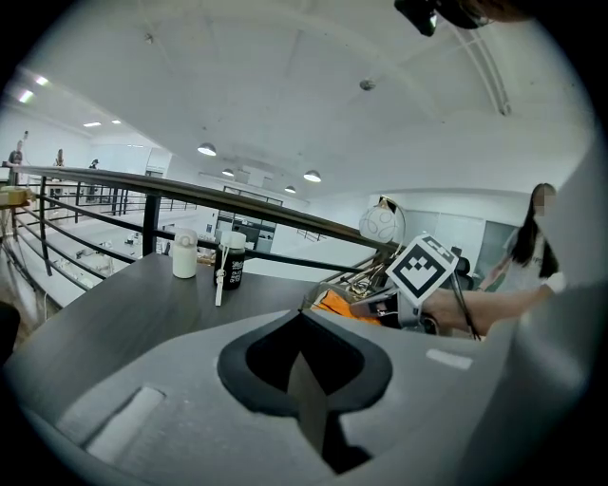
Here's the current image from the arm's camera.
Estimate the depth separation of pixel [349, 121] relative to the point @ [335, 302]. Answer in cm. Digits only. 227.6
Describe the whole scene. A wide-angle view shows a dark table beside a metal railing, with a white bottle, a black bottle and some cluttered items including something orange and a black-and-white square marker. A person with long dark hair stands on the right, and beyond the railing is a bright, white-walled open space with ceiling lamps. Part of the grey gripper fills the foreground.
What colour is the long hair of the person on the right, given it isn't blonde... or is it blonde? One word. Black
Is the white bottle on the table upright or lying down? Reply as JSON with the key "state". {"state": "upright"}
